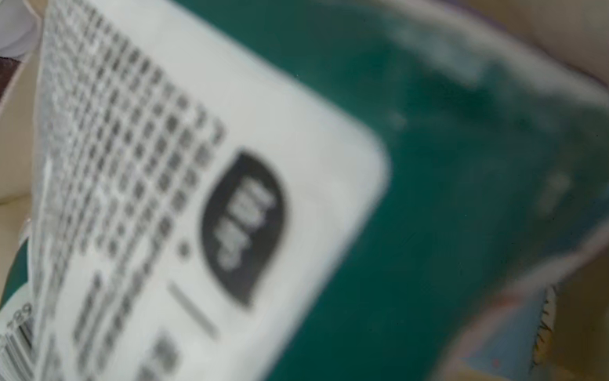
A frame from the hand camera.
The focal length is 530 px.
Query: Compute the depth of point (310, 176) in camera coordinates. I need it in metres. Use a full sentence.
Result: In this image, the depth of point (310, 176) is roughly 0.053 m.
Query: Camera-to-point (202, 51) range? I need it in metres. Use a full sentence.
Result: Point (202, 51) appears at a camera distance of 0.058 m.
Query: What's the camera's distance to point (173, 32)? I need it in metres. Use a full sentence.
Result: From the lens, point (173, 32) is about 0.060 m away.
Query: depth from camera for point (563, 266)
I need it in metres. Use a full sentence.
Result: The estimated depth of point (563, 266) from the camera is 0.056 m.
